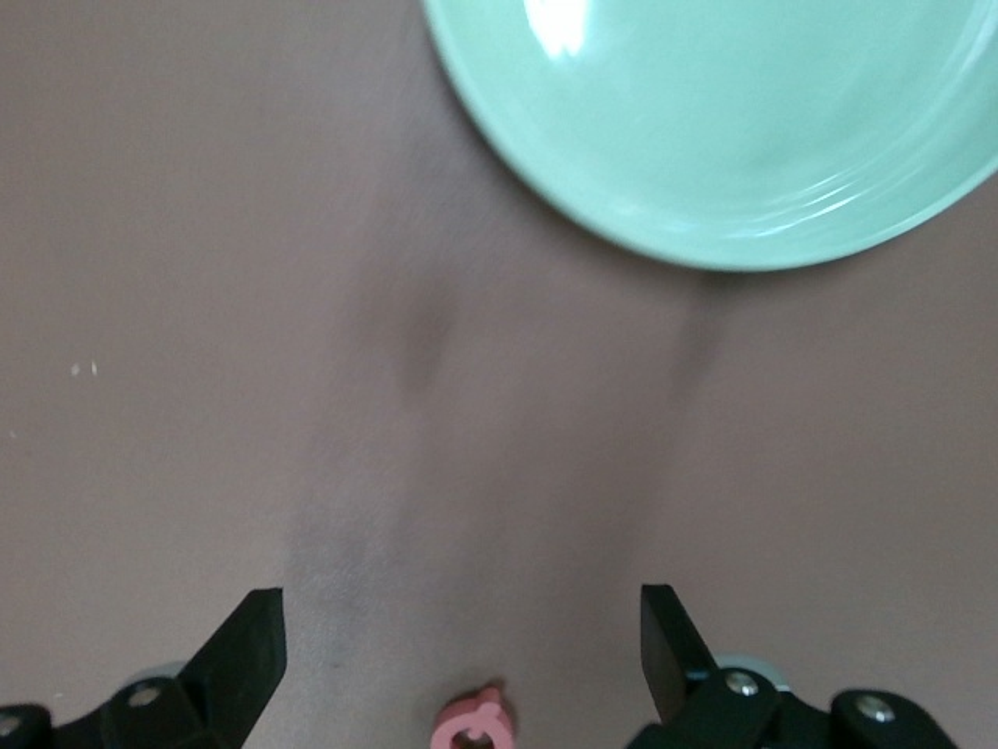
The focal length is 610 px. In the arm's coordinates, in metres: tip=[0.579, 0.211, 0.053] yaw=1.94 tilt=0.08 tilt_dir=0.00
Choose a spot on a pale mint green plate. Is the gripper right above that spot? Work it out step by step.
Pale mint green plate: at (714, 133)
Going straight down, the gripper lands at: (476, 508)
Gap right in the image ≈ 0.080 m
Gap up in the image ≈ 0.129 m
Image right, in the arm's axes = (cos(yaw), sin(yaw)) = (cos(1.94), sin(1.94)) = (-0.361, 0.933)
Image up, in the arm's axes = (-sin(yaw), cos(yaw)) = (-0.933, -0.361)
Move = gap right · image right + gap up · image up = 0.080 · (-0.361, 0.933) + 0.129 · (-0.933, -0.361) = (-0.149, 0.028) m
New position = tip + move = (0.579, 0.211) + (-0.149, 0.028) = (0.430, 0.239) m
Length of the move = √((-0.149)² + 0.028²) = 0.152 m
Lined up (within 0.02 m)? 0.152 ≥ 0.02, so no
